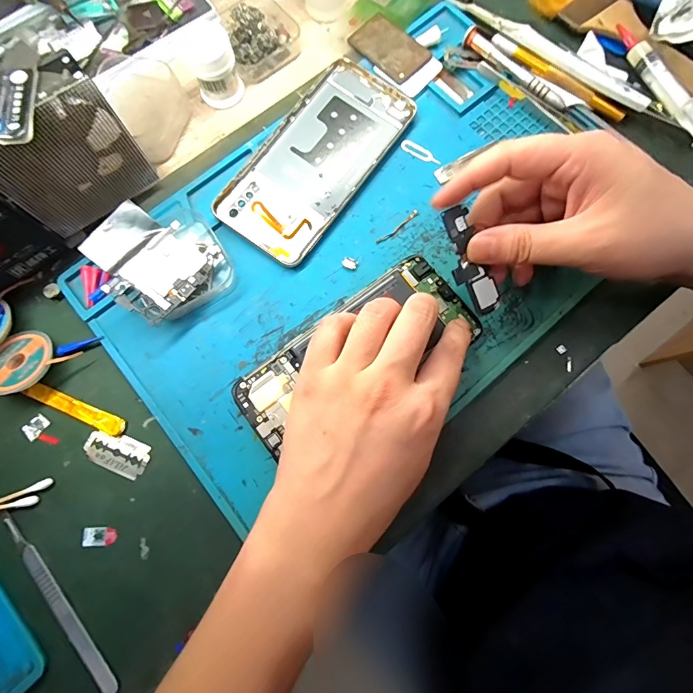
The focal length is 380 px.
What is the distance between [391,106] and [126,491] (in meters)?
0.329

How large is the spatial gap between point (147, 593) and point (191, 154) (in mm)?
304

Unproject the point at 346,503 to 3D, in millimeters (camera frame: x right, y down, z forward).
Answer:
(0, 73, 177)

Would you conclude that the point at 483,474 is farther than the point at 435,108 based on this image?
Yes

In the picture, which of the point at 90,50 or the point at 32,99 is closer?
the point at 32,99

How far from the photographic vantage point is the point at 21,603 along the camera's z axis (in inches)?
8.66

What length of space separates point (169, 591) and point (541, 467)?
1.422 feet

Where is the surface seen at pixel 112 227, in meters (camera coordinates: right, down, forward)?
(-0.151, -0.077, 0.244)

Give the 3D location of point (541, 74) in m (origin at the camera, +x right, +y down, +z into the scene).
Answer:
(0.151, -0.211, 0.293)

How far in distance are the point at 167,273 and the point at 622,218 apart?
0.261 metres

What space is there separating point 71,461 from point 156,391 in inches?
2.64

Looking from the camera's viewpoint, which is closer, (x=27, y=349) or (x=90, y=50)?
(x=27, y=349)

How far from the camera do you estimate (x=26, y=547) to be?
0.751ft

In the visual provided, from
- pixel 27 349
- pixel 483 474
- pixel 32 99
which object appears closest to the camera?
pixel 32 99

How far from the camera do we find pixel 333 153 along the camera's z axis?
0.282 metres

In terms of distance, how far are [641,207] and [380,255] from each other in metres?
0.146

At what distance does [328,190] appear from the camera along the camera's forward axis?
0.277m

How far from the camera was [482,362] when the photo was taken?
0.249 m

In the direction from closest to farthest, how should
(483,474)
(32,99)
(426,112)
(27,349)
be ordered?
1. (32,99)
2. (27,349)
3. (426,112)
4. (483,474)

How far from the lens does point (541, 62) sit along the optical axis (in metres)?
0.292

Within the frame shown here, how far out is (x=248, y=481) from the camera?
0.234 metres

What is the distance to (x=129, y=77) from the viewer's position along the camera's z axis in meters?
0.292

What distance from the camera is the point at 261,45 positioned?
30.3 centimetres
